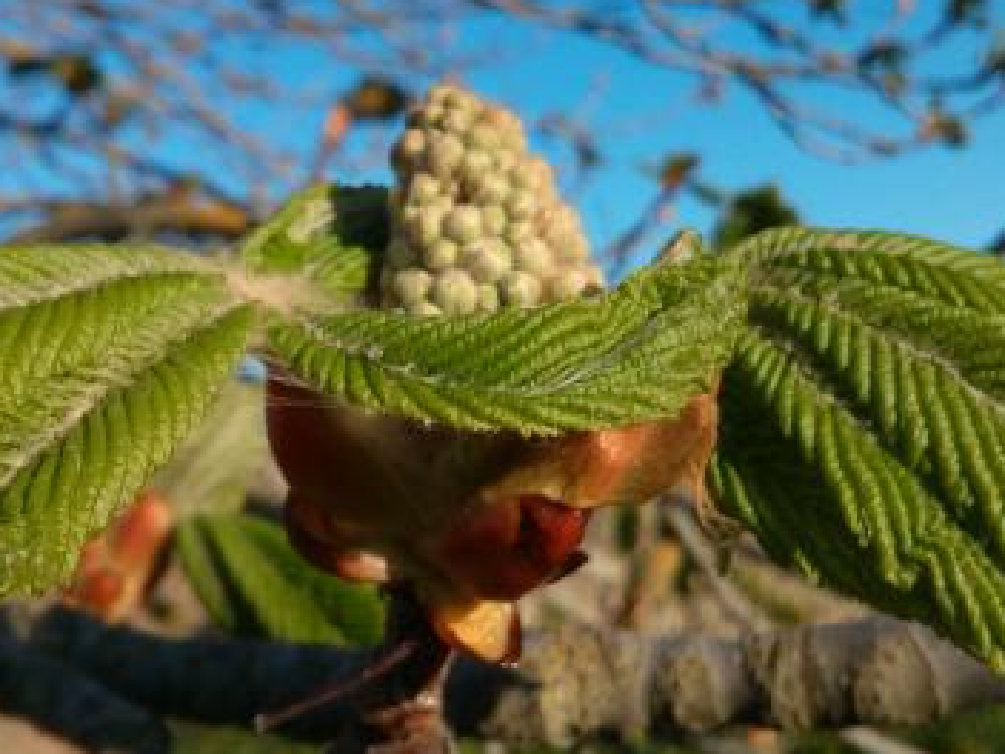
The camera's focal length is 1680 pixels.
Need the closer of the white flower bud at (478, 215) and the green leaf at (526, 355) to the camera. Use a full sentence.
Looking at the white flower bud at (478, 215) and the green leaf at (526, 355), what sits nearer the lens is the green leaf.

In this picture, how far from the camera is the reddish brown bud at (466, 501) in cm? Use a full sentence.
The image puts the reddish brown bud at (466, 501) at a depth of 17.5 cm.

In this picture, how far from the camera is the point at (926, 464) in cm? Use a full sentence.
In this image, the depth of the point at (926, 464) is roughly 15.9 cm.

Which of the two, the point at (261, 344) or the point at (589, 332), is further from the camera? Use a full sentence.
From the camera's viewpoint, the farther of the point at (261, 344) and the point at (589, 332) is the point at (261, 344).

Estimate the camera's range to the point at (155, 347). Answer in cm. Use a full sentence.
In camera coordinates, the point at (155, 347) has a depth of 16.2 cm.

